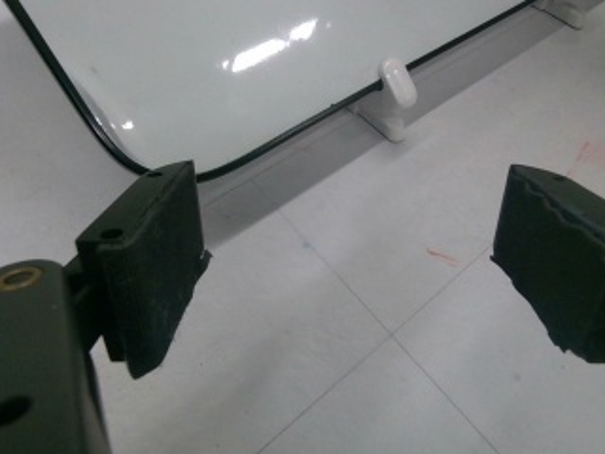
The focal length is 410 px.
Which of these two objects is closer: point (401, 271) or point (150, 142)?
point (150, 142)

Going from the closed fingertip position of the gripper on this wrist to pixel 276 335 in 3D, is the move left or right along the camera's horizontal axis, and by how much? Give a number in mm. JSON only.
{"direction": "left", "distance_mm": 20}

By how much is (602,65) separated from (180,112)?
0.26 meters

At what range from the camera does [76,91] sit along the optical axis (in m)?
0.14

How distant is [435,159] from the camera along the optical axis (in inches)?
7.85

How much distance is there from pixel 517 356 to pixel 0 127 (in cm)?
25.0

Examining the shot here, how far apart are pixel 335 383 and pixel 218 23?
0.14 m

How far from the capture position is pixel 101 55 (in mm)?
137

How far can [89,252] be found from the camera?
0.246 ft

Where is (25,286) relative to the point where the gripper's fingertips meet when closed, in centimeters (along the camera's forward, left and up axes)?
(-3.7, 5.7, -1.4)

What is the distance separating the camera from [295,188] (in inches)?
7.43

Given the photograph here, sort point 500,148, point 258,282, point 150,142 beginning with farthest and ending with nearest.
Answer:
point 500,148 → point 258,282 → point 150,142

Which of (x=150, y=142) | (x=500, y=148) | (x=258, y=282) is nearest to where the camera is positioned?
(x=150, y=142)

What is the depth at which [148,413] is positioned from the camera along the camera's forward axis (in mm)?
138

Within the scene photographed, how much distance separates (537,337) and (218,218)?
13.8cm

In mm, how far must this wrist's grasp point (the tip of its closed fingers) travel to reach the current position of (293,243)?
69

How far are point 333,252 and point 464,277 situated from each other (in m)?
0.06

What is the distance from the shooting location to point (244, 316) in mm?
157

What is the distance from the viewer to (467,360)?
0.15m

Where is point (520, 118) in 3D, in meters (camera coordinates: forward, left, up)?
(0.217, -0.119, 0.059)

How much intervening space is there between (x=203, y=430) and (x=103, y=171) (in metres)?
0.12

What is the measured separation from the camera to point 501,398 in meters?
0.14

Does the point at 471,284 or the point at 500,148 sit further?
the point at 500,148

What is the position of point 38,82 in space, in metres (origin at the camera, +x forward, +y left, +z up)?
(0.220, 0.137, 0.075)

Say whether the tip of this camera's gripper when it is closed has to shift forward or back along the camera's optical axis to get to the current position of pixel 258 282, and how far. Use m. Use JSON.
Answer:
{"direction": "forward", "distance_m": 0.057}

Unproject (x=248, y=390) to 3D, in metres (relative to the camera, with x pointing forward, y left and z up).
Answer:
(0.143, 0.018, -0.057)

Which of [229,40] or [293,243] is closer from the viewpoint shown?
[229,40]
